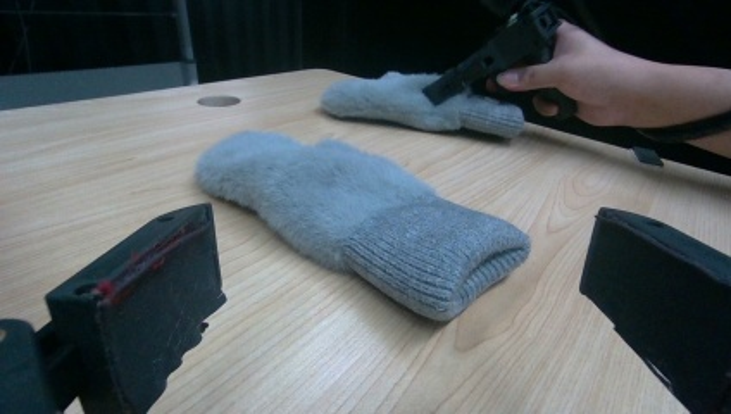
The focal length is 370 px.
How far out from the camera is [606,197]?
0.988 ft

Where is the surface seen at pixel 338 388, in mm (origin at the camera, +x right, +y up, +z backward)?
(-9, -69, -141)

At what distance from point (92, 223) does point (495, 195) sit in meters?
0.27

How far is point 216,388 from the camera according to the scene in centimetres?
13.7

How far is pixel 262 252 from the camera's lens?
208 mm

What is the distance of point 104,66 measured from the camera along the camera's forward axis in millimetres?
1201

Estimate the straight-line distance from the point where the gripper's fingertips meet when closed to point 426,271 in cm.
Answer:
5.6

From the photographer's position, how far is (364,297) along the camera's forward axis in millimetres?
184

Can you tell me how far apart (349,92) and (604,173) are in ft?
0.87

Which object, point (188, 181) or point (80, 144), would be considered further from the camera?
point (80, 144)

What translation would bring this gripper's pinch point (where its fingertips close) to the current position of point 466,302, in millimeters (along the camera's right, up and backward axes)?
(37, -38, -61)

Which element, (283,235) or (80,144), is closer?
(283,235)

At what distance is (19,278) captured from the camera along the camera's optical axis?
0.18 metres

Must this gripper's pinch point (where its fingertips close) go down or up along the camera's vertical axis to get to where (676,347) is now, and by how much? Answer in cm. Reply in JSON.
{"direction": "down", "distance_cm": 2.1}

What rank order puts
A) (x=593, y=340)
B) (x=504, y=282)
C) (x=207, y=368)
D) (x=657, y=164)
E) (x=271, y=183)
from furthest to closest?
(x=657, y=164), (x=271, y=183), (x=504, y=282), (x=593, y=340), (x=207, y=368)

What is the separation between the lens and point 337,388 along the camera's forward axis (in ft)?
0.46

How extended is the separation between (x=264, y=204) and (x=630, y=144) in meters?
0.43

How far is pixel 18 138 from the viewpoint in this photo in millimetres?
315

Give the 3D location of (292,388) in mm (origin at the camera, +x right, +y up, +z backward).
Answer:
(-27, -68, -139)

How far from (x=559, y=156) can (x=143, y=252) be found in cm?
39.6

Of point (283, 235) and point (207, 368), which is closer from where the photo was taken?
point (207, 368)

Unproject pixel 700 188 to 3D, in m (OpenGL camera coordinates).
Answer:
(0.301, 0.016, -0.331)

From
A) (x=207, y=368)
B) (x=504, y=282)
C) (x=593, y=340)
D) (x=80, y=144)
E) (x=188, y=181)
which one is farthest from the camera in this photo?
(x=80, y=144)

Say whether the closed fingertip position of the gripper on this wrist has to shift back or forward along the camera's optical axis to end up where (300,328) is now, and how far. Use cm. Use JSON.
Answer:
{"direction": "forward", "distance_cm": 5.2}

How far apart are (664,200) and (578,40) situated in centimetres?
15.8

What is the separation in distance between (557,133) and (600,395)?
14.28 inches

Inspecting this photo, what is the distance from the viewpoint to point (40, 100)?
1.14 meters
